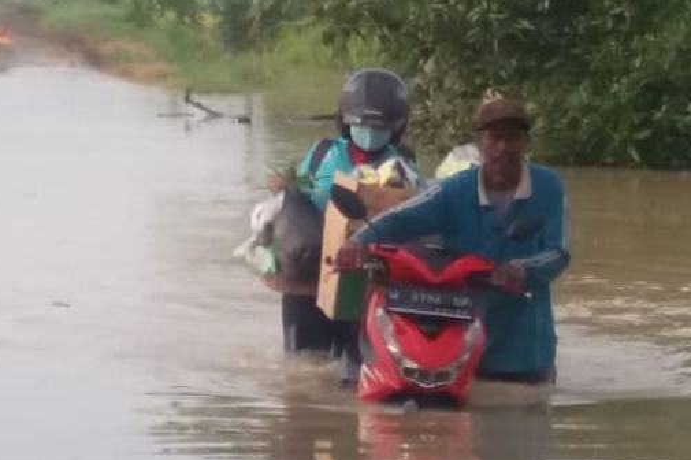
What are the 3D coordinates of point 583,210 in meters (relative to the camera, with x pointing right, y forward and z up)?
(1.70, 18.10, 0.14)

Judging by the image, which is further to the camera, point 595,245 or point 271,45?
point 271,45

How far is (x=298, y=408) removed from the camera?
9.50 m

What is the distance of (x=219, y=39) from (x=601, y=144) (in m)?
21.0

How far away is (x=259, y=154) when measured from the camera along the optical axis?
22.8 meters

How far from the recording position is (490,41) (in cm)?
2211

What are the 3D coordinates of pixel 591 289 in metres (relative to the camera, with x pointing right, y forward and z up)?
(1.32, 13.57, -0.32)

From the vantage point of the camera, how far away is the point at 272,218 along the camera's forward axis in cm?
1014

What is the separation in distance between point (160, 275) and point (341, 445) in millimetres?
5251

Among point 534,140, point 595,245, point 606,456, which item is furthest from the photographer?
point 534,140

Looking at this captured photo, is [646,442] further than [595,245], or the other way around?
[595,245]

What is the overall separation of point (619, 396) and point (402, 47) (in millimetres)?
13301

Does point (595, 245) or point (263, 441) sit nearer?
point (263, 441)

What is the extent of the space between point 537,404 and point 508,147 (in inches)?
44.2

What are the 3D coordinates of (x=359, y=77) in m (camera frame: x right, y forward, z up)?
(0.05, 9.75, 0.58)

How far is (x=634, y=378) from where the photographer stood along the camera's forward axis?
418 inches

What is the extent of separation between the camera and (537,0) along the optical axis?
21962mm

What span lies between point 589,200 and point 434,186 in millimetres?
9761

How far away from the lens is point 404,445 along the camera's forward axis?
8680mm

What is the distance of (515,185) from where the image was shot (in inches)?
361

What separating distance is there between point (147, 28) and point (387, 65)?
77.5 ft

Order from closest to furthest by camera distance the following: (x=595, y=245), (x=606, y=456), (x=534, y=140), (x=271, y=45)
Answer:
(x=606, y=456) → (x=595, y=245) → (x=534, y=140) → (x=271, y=45)

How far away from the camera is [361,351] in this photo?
9.59 m
